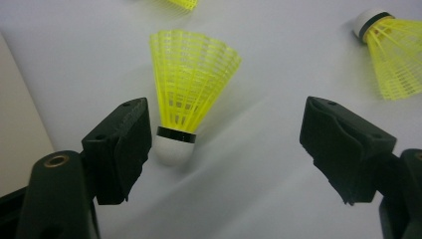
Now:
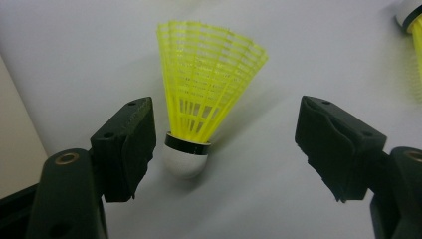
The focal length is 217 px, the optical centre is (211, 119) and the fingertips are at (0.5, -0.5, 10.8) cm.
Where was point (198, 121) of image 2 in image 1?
[184, 112]
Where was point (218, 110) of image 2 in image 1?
[200, 102]
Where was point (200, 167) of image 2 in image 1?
[188, 154]
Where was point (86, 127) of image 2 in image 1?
[87, 128]
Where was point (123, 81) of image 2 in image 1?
[122, 87]
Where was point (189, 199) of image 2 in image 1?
[179, 187]
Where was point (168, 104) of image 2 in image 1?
[159, 99]
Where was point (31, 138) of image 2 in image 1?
[41, 138]
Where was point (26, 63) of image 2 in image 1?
[37, 74]
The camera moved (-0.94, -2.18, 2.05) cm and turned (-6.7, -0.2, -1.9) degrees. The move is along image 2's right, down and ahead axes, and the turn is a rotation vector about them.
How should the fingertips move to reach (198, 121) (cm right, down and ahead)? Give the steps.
Same point in image 1: (184, 112)
Lens distortion: small
Without the rotation = (184, 112) rotated by (6.7, 0.2, 1.9) degrees = (185, 86)
Disparity in y = 86 - 121 = -35 px
Pixels from centre = 86 - 119 = -33 px
Depth = (focal length · move down - pixels from centre · move ahead) / disparity = (217 · (-2.18) - (-33) · 2.05) / (-35) = (-473.06 - (-67.65)) / (-35) = -405.41 / (-35) = 11.6 cm
Right of the camera = (x - centre x) · depth / focal length = (198 - 211) · 11.6 / 217 = -0.7 cm
Down from the camera = (y - centre y) · depth / focal length = (121 - 119) · 11.6 / 217 = 0.1 cm
Offset = (right, down, depth) - fingertips = (-0.7, 0.1, 11.6) - (0.5, -0.5, 10.8) = (-1.2, 0.6, 0.8) cm
If I closed now, would that point be between the fingertips? maybe
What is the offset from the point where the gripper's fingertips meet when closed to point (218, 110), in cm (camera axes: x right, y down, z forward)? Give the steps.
Same point in image 1: (200, 102)
Lens distortion: small
Without the rotation = (200, 102) rotated by (6.7, 0.2, 1.9) degrees = (202, 76)
Disparity in y = 76 - 110 = -34 px
Pixels from centre = 76 - 119 = -43 px
Depth = (focal length · move down - pixels from centre · move ahead) / disparity = (217 · (-2.18) - (-43) · 2.05) / (-34) = (-473.06 - (-88.15)) / (-34) = -384.91 / (-34) = 11.3 cm
Right of the camera = (x - centre x) · depth / focal length = (218 - 211) · 11.3 / 217 = 0.4 cm
Down from the camera = (y - centre y) · depth / focal length = (110 - 119) · 11.3 / 217 = -0.5 cm
Offset = (right, down, depth) - fingertips = (0.4, -0.5, 11.3) - (0.5, -0.5, 10.8) = (-0.1, 0.0, 0.5) cm
If I closed now, would that point be between the fingertips? maybe
